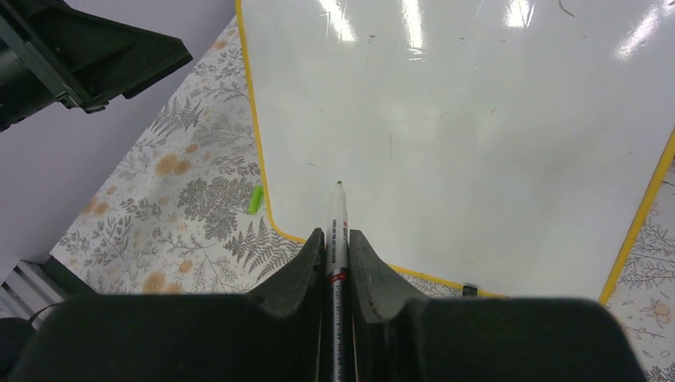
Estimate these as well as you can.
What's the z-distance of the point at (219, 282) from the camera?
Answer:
46.3 centimetres
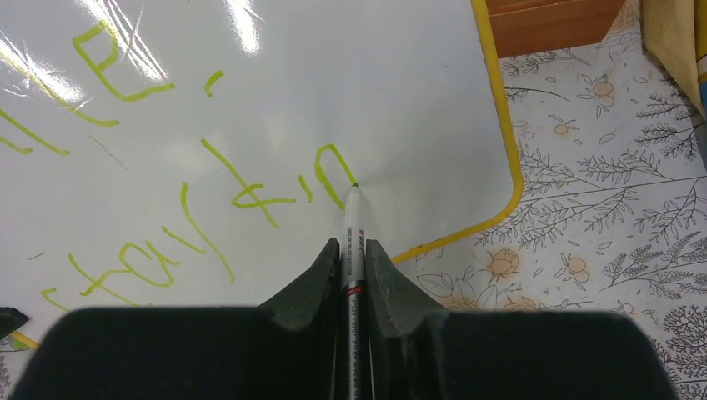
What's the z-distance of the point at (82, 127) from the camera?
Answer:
17.1 centimetres
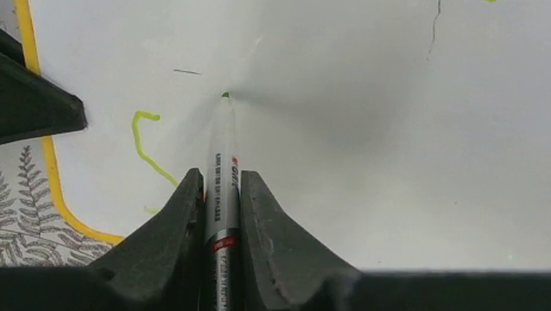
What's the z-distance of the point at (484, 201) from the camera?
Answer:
21.5 centimetres
